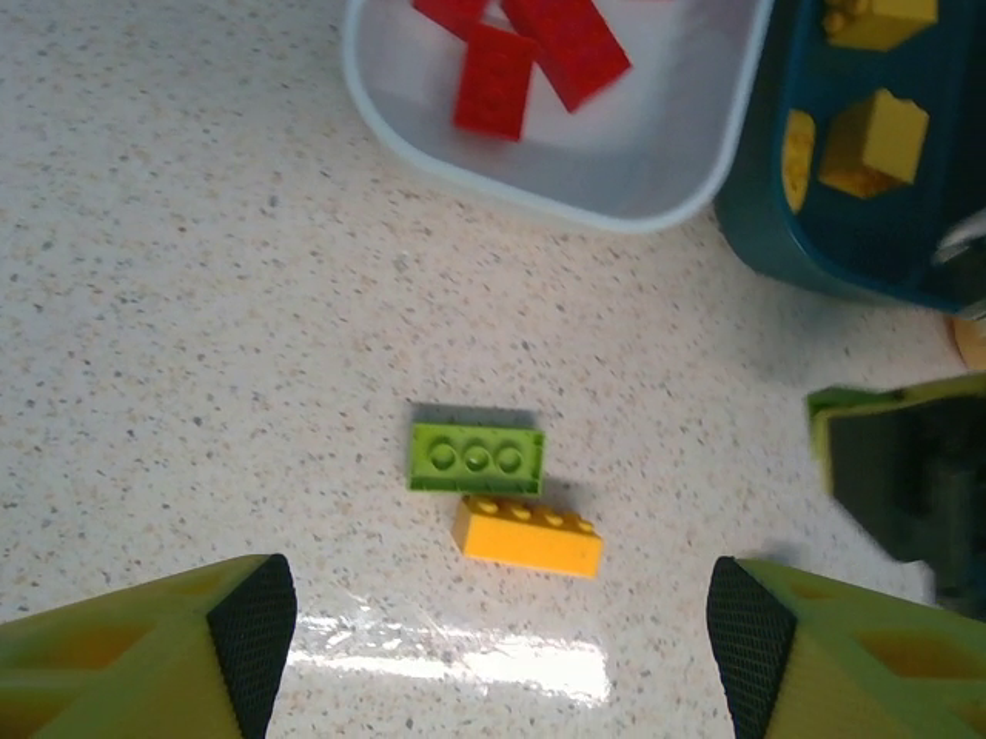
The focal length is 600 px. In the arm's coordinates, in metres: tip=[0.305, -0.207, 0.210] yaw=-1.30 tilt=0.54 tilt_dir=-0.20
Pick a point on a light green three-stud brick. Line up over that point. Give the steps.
Light green three-stud brick: pixel (478, 456)
Where the gripper would land: (396, 442)
Offset right in the picture ≈ 0.038 m
Offset up in the picture ≈ -0.006 m
Picture right, in the arm's axes = (cos(yaw), sin(yaw)) = (cos(-1.30), sin(-1.30)) = (0.267, -0.964)
Picture up, in the arm's axes = (-sin(yaw), cos(yaw)) = (0.964, 0.267)
Move = offset right × picture right + offset up × picture up = 0.038 × (0.267, -0.964) + (-0.006) × (0.964, 0.267) = (0.004, -0.038) m
Target = tip + move = (0.305, -0.207) + (0.004, -0.038) = (0.309, -0.245) m
Length of the move = √(0.004² + (-0.038)²) = 0.038 m
Lined up already (within 0.02 m)? 0.038 ≥ 0.02, so no
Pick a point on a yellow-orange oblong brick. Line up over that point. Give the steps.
Yellow-orange oblong brick: pixel (529, 535)
Where the gripper would land: (396, 442)
Offset right in the picture ≈ 0.056 m
Offset up in the picture ≈ -0.039 m
Picture right, in the arm's axes = (cos(yaw), sin(yaw)) = (cos(-1.30), sin(-1.30)) = (0.267, -0.964)
Picture up, in the arm's axes = (-sin(yaw), cos(yaw)) = (0.964, 0.267)
Move = offset right × picture right + offset up × picture up = 0.056 × (0.267, -0.964) + (-0.039) × (0.964, 0.267) = (-0.023, -0.064) m
Target = tip + move = (0.305, -0.207) + (-0.023, -0.064) = (0.282, -0.271) m
Length of the move = √((-0.023)² + (-0.064)²) = 0.068 m
Lined up already (within 0.02 m)? 0.068 ≥ 0.02, so no
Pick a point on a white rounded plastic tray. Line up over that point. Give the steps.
White rounded plastic tray: pixel (646, 176)
Where the gripper would land: (396, 442)
Offset right in the picture ≈ 0.126 m
Offset up in the picture ≈ 0.133 m
Picture right, in the arm's axes = (cos(yaw), sin(yaw)) = (cos(-1.30), sin(-1.30)) = (0.267, -0.964)
Picture up, in the arm's axes = (-sin(yaw), cos(yaw)) = (0.964, 0.267)
Move = offset right × picture right + offset up × picture up = 0.126 × (0.267, -0.964) + 0.133 × (0.964, 0.267) = (0.162, -0.086) m
Target = tip + move = (0.305, -0.207) + (0.162, -0.086) = (0.467, -0.293) m
Length of the move = √(0.162² + (-0.086)²) = 0.183 m
Lined up already (within 0.02 m)? 0.183 ≥ 0.02, so no
